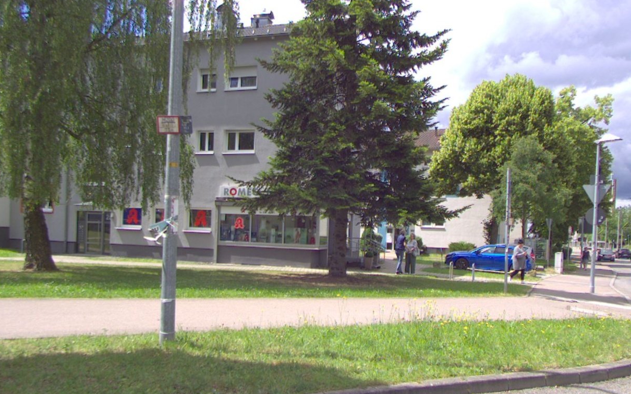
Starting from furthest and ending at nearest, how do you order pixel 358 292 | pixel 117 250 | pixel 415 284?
pixel 117 250 > pixel 415 284 > pixel 358 292

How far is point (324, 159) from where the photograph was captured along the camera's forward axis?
15010 millimetres

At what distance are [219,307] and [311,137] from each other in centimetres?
989

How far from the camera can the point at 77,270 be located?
50.3 ft

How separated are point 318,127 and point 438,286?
19.6 feet

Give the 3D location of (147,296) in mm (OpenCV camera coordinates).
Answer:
(-3089, 1746, 9285)

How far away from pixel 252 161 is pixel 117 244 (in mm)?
7889

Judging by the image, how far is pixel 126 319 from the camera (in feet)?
23.9

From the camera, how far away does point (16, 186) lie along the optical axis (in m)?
13.3

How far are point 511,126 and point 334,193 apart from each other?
27470 millimetres

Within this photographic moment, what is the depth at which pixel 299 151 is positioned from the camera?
1720cm

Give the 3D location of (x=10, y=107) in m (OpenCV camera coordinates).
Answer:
(-7.81, -2.21, 13.14)

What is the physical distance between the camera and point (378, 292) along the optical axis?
11.9 meters

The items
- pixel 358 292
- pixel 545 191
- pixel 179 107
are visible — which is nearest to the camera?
pixel 179 107

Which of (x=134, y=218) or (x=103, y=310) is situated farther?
(x=134, y=218)

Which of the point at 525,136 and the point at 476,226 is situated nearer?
the point at 525,136

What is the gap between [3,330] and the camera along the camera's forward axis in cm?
621

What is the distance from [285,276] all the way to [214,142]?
8.87 meters

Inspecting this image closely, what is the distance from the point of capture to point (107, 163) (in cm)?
1457

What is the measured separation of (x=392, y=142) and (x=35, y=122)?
376 inches

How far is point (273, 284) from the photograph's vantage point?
1343cm

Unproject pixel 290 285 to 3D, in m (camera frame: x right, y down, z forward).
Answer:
(-0.64, 2.16, 12.93)

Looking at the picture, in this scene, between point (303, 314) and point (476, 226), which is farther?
point (476, 226)
